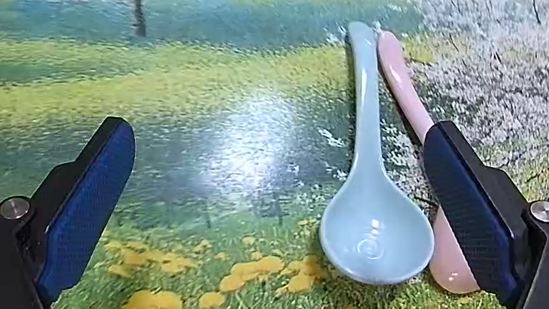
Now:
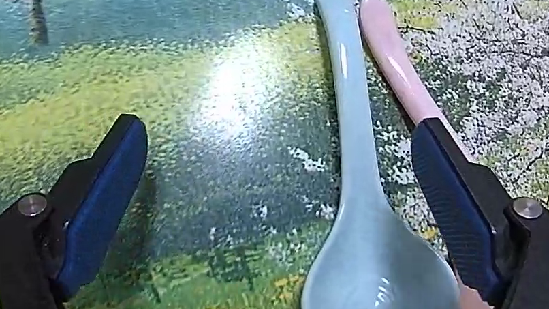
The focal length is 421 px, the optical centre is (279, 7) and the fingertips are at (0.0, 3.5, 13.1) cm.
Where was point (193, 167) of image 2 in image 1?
[249, 133]
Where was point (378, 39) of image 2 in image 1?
[389, 63]
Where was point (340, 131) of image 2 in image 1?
[356, 122]
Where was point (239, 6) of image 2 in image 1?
[292, 30]
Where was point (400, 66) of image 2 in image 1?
[404, 84]
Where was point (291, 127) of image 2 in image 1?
[321, 114]
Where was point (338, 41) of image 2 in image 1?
[360, 61]
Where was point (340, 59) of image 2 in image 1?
[361, 73]
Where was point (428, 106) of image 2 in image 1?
[423, 114]
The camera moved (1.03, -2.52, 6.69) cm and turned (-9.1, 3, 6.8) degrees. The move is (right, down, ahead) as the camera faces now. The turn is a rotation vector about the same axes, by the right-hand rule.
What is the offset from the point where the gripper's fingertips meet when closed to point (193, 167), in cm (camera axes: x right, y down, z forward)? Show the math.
Match in image 1: (249, 133)
Lens distortion: significant, but it mostly cancels in the depth
Corrected for the turn = (249, 133) rotated by (9.1, -3, -6.8) degrees = (239, 67)
Disparity in y = 67 − 167 = -100 px
Pixels from centre = 67 − 7 = 60 px
Depth = (focal length × move down − pixels from centre × move ahead) / disparity = (421 × (-2.52) − 60 × 6.69) / (-100) = (-1060.92 − 401.4) / (-100) = -1462.32 / (-100) = 14.6 cm
Right of the camera ≈ -3.2 cm
Down from the camera ≈ 5.9 cm
From the fingertips = (right, down, depth) − fingertips = (-3.2, 5.9, 14.6) − (0.0, 3.5, 13.1) = (-3.2, 2.4, 1.5) cm
Would closing now pinch that exact spot? no
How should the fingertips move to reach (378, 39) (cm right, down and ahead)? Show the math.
Match in image 1: (389, 63)
Lens distortion: small
Corrected for the turn = (389, 63) rotated by (9.1, -3, -6.8) degrees = (367, -16)
Disparity in y = -16 − 39 = -55 px
Pixels from centre = -16 − 7 = -23 px
Depth = (focal length × move down − pixels from centre × move ahead) / disparity = (421 × (-2.52) − (-23) × 6.69) / (-55) = (-1060.92 − (-153.87)) / (-55) = -907.05 / (-55) = 16.5 cm
Right of the camera = (x − centre x) × depth / focal length = (378 − 279) × 16.5 / 421 = 3.9 cm
Down from the camera = (y − centre y) × depth / focal length = (39 − 7) × 16.5 / 421 = 1.3 cm
From the fingertips = (right, down, depth) − fingertips = (3.9, 1.3, 16.5) − (0.0, 3.5, 13.1) = (3.9, -2.2, 3.4) cm
Would closing now pinch that exact spot? no
